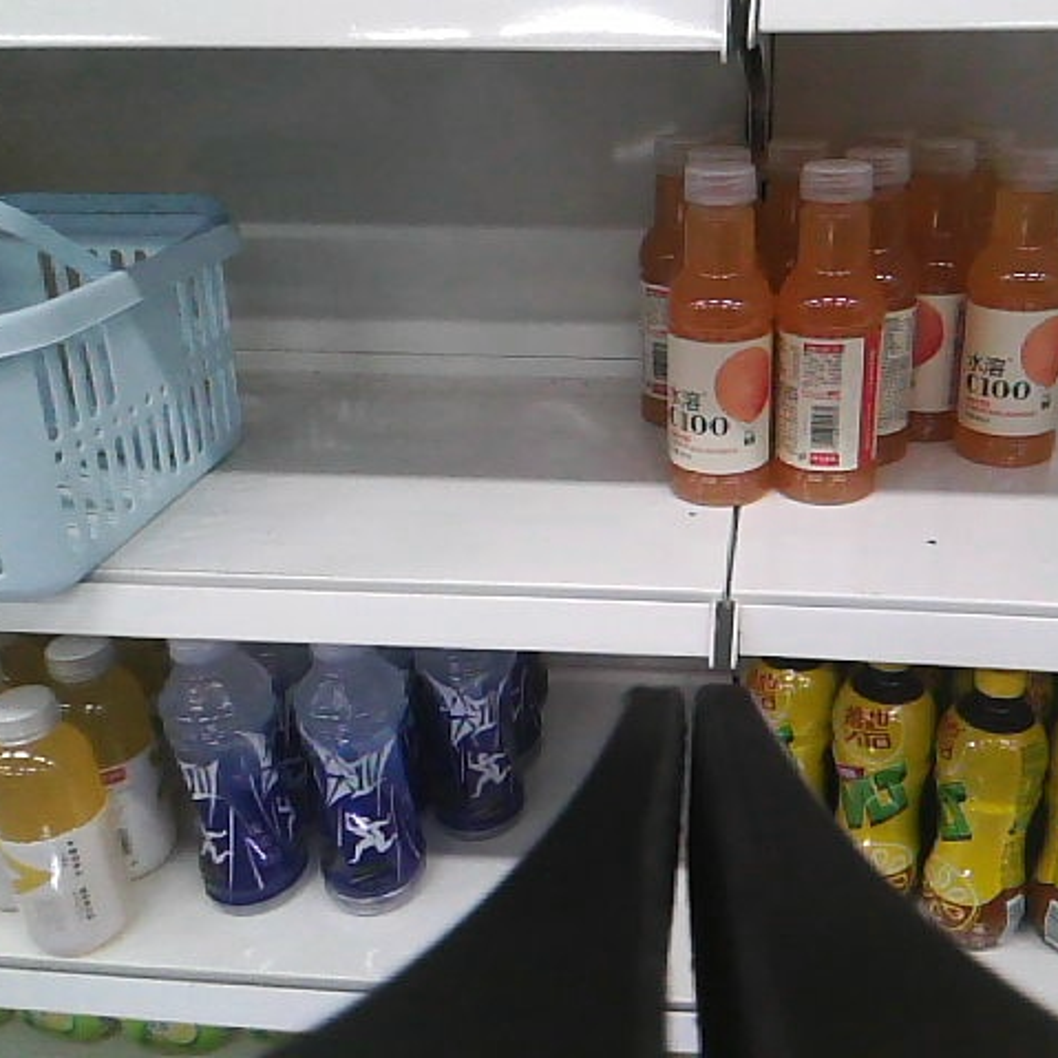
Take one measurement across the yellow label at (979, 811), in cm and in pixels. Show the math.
True size: about 5.3 cm
Edge pixels: (940, 806), (1027, 818)
Size in pixels = sqrt((1027 - 940)^2 + (818 - 806)^2) = 88 px
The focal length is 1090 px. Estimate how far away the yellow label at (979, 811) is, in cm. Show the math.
Distance = focal length * true size / size in pixels = 1090 * 5.3 / 88 = 65.6 cm
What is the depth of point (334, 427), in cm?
78.9
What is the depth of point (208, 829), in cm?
73.8
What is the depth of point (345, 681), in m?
0.704
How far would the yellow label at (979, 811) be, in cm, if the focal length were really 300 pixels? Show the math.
Distance = focal length * true size / size in pixels = 300 * 5.3 / 88 = 18.1 cm
